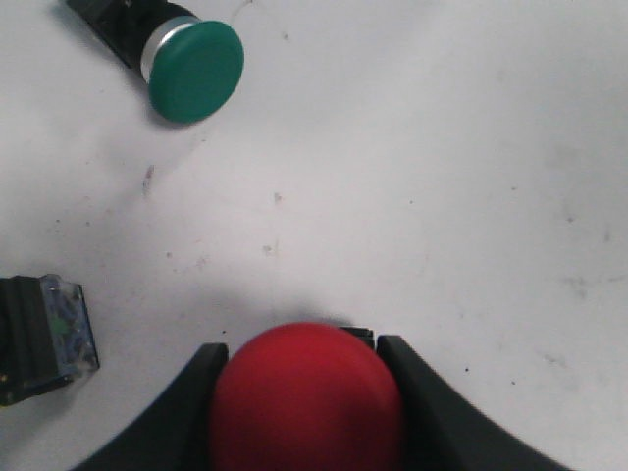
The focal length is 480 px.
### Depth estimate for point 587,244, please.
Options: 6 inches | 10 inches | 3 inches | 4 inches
6 inches

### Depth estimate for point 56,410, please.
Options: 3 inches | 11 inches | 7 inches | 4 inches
7 inches

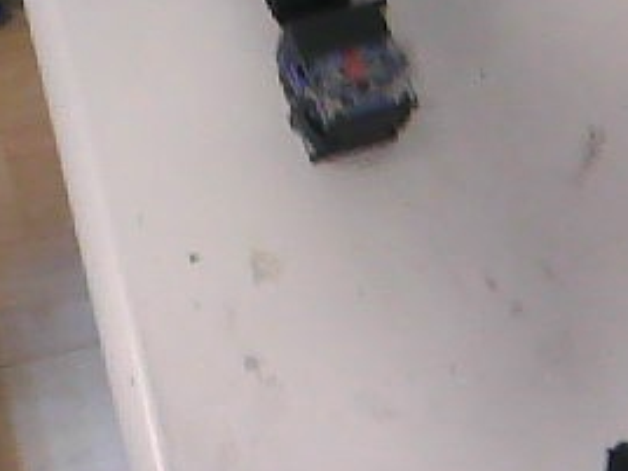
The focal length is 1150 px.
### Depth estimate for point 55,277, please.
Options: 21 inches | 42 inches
42 inches

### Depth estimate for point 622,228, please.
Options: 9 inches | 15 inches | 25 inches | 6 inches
15 inches

